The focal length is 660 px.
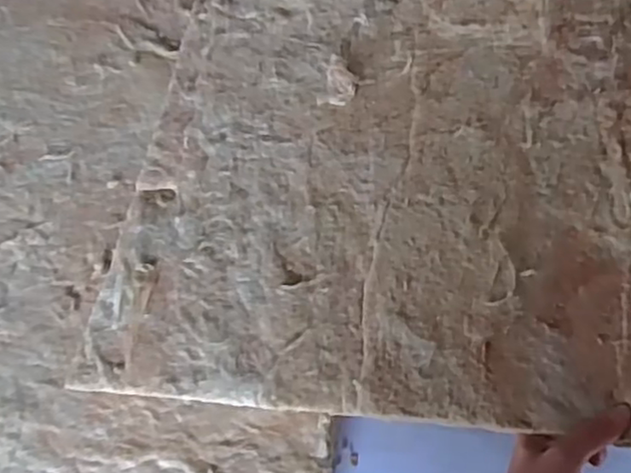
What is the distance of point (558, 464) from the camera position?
40.3cm

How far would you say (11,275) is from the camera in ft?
2.090

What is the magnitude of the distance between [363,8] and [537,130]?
19.4cm

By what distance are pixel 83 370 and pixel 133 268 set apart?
85 millimetres

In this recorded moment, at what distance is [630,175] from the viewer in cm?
45.8

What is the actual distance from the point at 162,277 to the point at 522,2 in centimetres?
37.4

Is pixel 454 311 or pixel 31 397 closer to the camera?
pixel 454 311

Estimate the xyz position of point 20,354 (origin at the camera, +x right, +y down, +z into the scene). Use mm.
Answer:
(-231, 96, 615)

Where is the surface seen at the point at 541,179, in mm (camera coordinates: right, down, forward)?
(178, -45, 491)

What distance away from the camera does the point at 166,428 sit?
0.560 metres

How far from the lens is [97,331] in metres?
0.570

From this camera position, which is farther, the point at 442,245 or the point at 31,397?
the point at 31,397

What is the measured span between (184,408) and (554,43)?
423mm

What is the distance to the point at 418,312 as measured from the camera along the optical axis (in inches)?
19.46

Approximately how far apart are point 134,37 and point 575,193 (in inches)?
17.32

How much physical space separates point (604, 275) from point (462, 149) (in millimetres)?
154

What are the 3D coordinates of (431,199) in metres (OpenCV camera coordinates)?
(0.096, -0.030, 0.522)

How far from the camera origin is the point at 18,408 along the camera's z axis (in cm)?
60.0

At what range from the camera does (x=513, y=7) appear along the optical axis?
54.5 centimetres

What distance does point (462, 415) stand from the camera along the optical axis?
0.457 m
